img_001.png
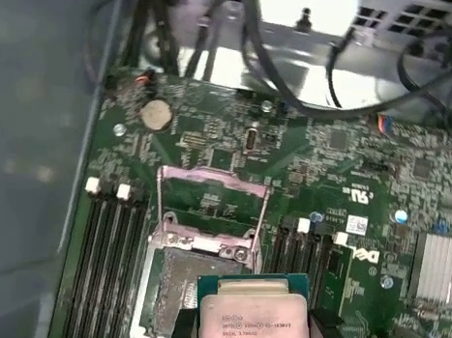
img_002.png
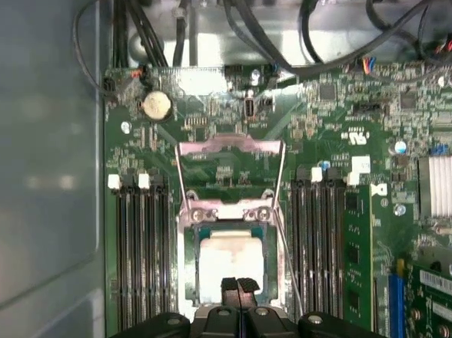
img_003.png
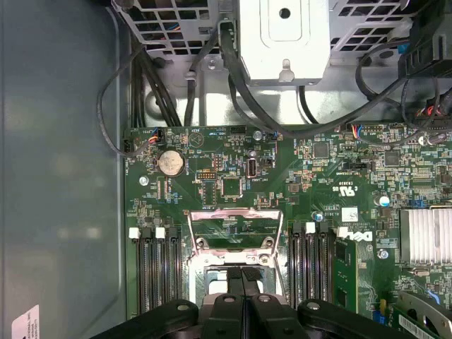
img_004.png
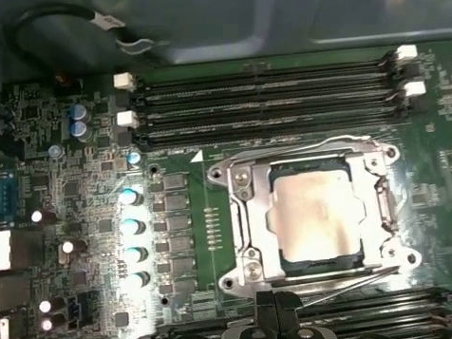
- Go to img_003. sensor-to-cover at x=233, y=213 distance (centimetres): 23
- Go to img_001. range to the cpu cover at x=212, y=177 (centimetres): 26
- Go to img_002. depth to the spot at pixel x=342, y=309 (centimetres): 21
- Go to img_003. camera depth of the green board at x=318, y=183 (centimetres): 23
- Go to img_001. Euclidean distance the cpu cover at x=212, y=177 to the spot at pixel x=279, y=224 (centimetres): 5
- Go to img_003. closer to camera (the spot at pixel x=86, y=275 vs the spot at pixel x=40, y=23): spot at pixel x=40, y=23
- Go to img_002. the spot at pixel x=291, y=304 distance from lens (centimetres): 21
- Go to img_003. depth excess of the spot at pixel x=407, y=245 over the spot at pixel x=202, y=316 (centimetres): 11
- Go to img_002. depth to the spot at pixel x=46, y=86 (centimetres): 15
